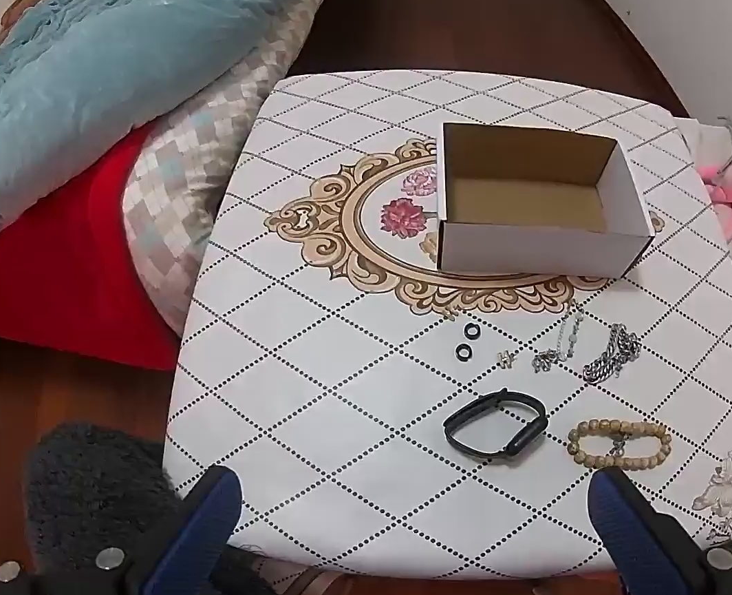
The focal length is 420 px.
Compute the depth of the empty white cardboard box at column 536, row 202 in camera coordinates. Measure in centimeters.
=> The camera is 38.5 cm from the empty white cardboard box at column 536, row 202.
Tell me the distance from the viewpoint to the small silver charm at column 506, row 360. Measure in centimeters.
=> 31.7 cm or so.
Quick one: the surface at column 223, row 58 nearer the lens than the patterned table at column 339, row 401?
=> no
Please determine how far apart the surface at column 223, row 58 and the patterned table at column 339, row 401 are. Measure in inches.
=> It's about 19.2 in.
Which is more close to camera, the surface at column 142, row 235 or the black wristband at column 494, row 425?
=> The nearer one is the black wristband at column 494, row 425.
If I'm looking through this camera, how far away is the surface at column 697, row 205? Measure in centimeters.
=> 37.2 cm or so.
